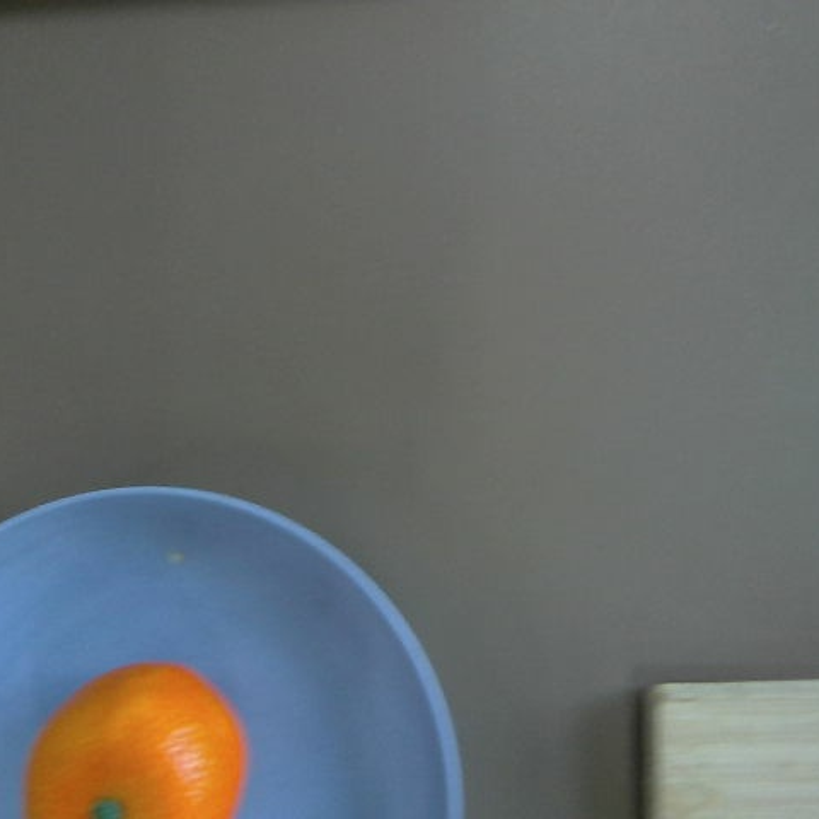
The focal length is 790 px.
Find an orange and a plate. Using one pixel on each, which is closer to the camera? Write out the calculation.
Orange: pixel (147, 743), depth: about 24.7 cm
Plate: pixel (89, 584), depth: about 29.8 cm
Depths: 24.7 < 29.8
Closer to the camera: orange
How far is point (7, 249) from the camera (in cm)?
31.4
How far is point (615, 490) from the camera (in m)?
0.300
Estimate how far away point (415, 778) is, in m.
0.276
